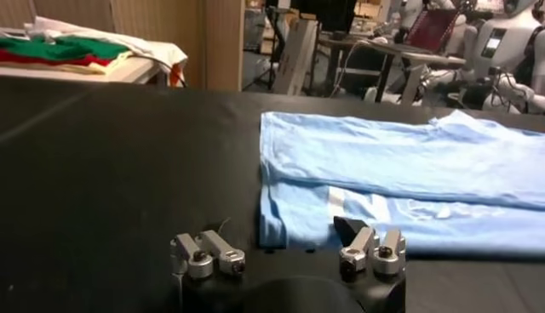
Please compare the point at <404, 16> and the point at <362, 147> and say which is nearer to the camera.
point at <362, 147>
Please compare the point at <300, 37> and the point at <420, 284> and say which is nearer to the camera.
point at <420, 284>
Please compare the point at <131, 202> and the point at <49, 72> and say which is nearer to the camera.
point at <131, 202>
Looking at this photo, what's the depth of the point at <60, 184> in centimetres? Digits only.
26.3
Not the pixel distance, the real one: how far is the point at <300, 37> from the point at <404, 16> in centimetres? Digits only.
98.3
